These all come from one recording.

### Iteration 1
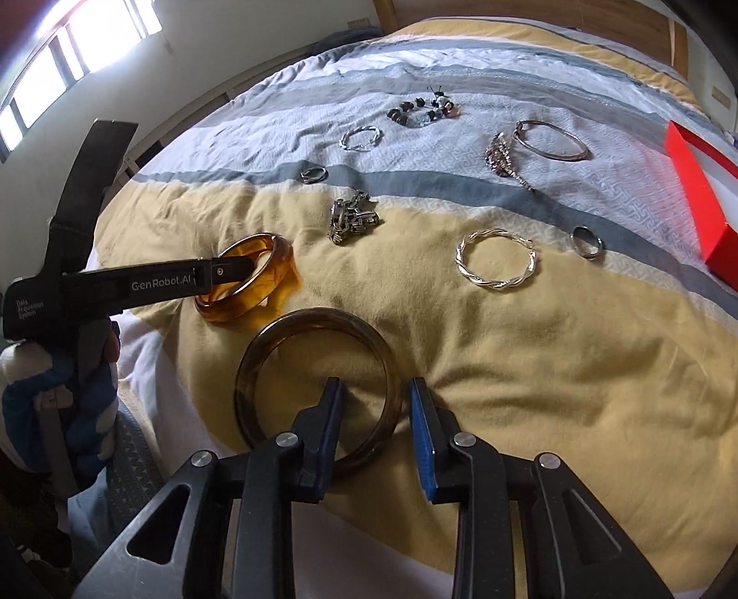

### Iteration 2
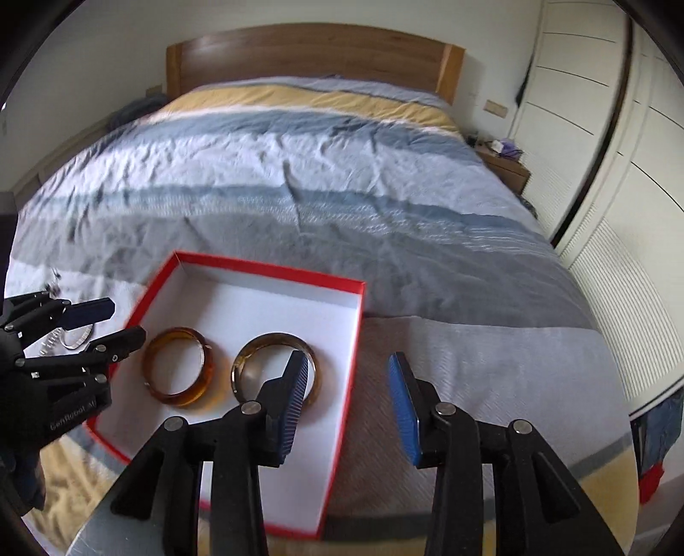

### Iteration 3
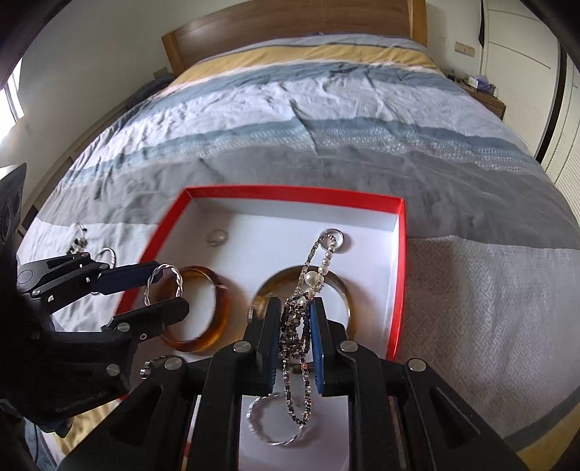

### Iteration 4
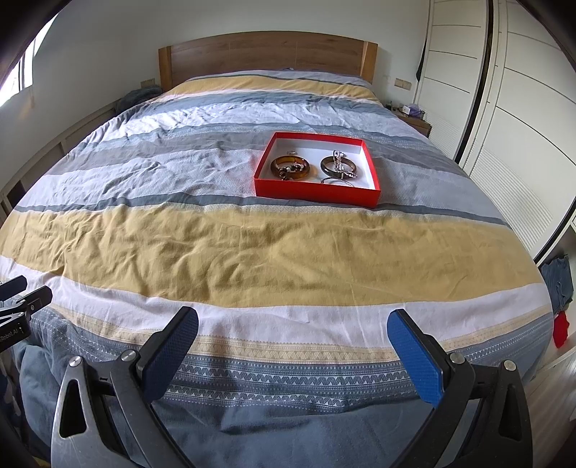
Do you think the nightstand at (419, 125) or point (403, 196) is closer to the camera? point (403, 196)
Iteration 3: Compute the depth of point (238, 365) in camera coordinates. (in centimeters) 7 cm
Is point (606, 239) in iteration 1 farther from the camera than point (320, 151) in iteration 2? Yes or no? no
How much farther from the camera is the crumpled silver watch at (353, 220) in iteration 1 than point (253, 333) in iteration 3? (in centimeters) 7 cm
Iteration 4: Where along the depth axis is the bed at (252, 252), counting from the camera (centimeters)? 28 cm
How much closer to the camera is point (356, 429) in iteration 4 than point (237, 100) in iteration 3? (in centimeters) 36 cm
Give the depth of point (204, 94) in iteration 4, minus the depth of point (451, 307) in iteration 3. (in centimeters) 95 cm
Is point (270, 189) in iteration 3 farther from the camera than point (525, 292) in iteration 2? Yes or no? no
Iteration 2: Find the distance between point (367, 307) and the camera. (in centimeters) 27 cm
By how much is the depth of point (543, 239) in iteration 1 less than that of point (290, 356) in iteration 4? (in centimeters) 6 cm
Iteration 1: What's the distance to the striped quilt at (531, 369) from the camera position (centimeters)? 10 cm
